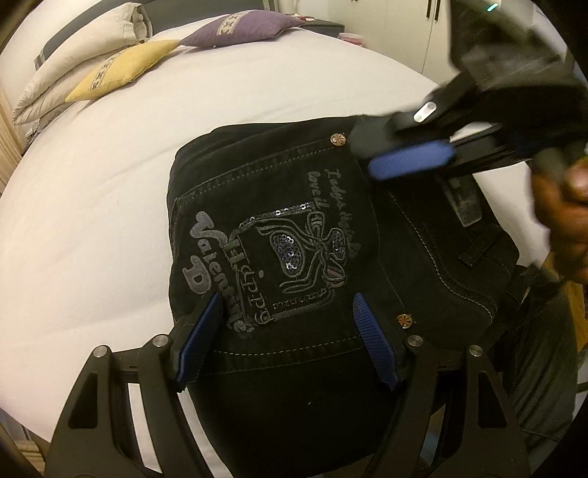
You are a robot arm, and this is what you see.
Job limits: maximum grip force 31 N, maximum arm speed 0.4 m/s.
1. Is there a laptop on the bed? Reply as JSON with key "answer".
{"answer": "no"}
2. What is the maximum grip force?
The maximum grip force is 31 N.
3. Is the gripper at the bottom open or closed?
It is open.
4. How far off is point (233, 403) from the black pants at pixel (294, 368)?
It comes to 0.039 m.
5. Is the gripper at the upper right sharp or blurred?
The gripper at the upper right is blurred.
6. distance from camera to point (233, 403)?
About 0.096 m from the camera.
7. Estimate the distance between the camera and the black pants at pixel (294, 368).
The depth is 0.104 m.
